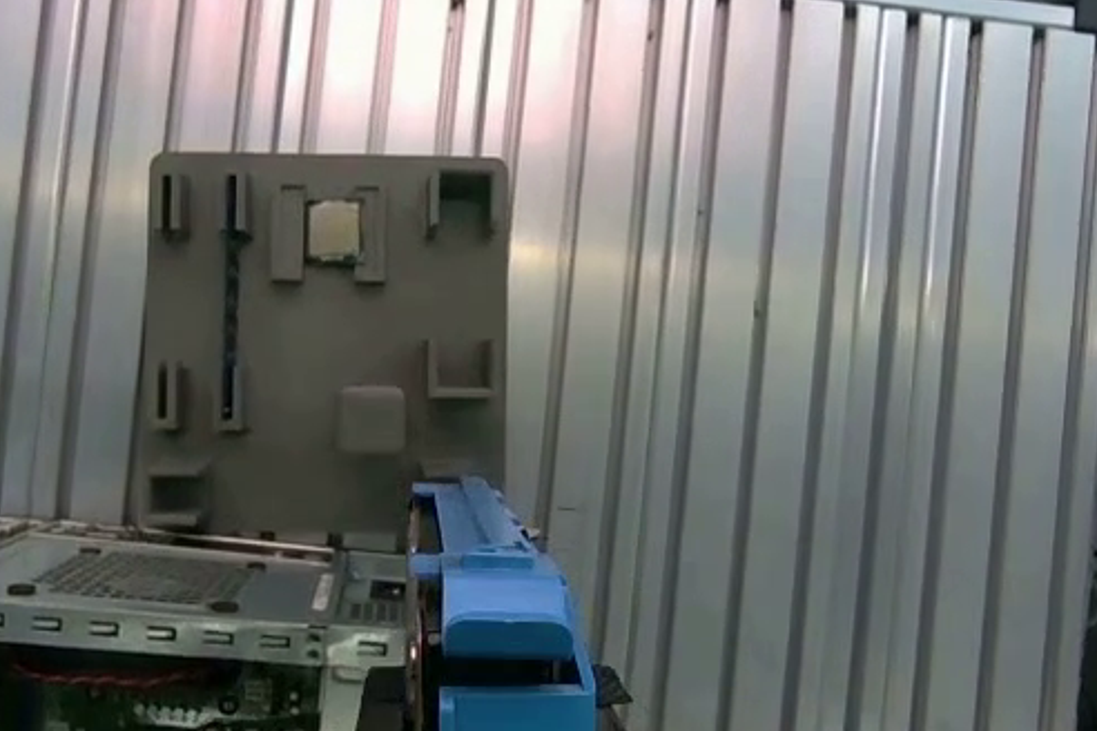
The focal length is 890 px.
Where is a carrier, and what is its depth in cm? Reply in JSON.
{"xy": [500, 703], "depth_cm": 11.7}
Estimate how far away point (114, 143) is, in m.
0.517
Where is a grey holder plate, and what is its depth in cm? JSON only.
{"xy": [324, 335], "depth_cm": 51.0}
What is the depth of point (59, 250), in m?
0.514
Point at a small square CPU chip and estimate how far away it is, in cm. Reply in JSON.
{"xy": [337, 228], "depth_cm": 50.2}
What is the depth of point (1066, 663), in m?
0.533
